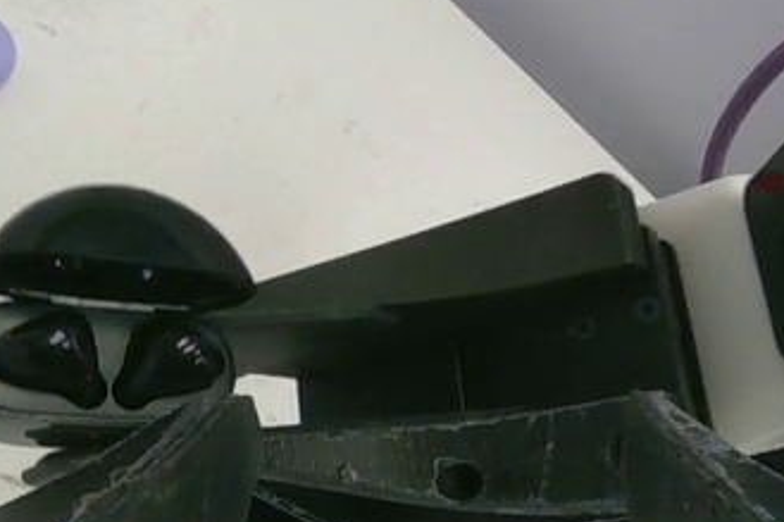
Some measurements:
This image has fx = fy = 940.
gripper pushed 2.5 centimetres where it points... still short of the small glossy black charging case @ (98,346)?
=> No.
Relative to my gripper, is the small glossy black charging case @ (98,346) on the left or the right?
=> Left.
